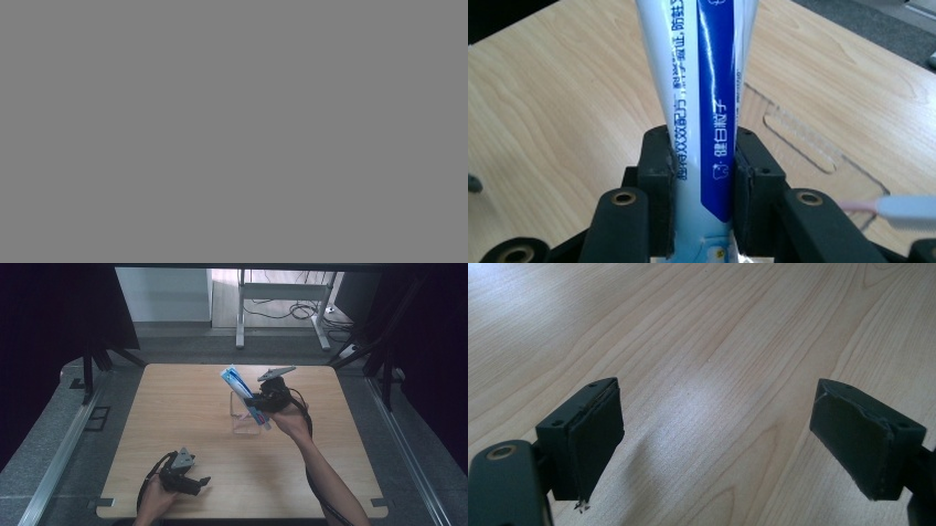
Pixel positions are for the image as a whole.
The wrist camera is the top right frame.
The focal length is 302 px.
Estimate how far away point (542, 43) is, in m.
0.41
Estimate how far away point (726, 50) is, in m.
0.08
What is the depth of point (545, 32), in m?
0.43
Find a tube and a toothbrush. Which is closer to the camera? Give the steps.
Tube: at (703, 71), depth: about 7.6 cm
Toothbrush: at (918, 211), depth: about 13.5 cm
Comparison: 7.6 < 13.5
Closer: tube
